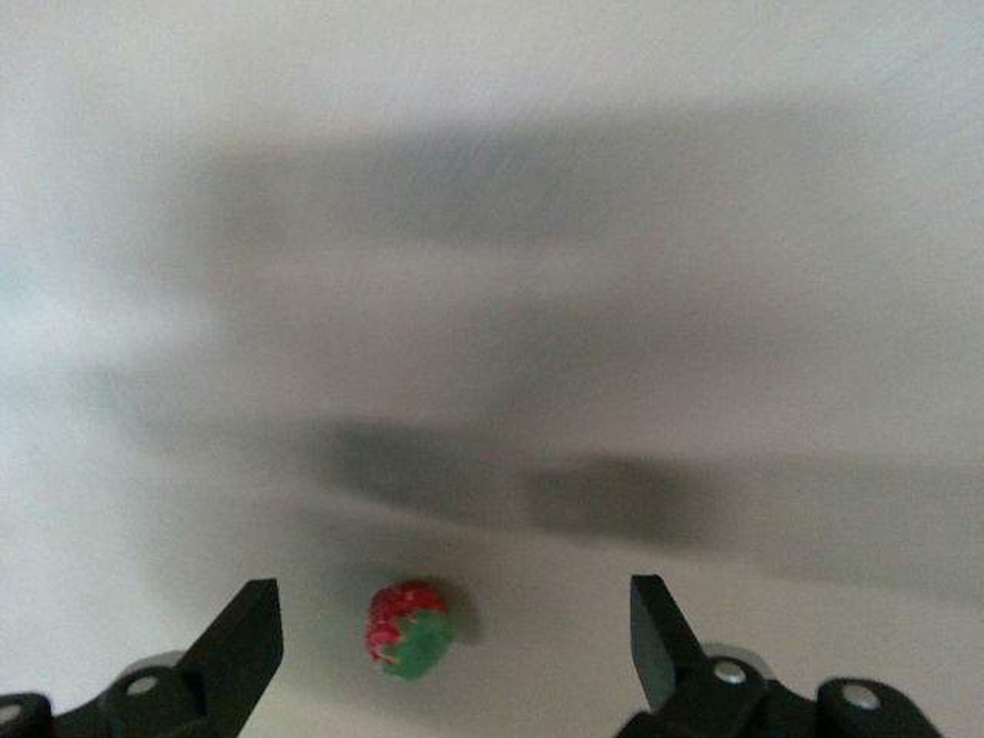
the strawberry how wide
(Unit: cm) Roughly is fine.
3 centimetres
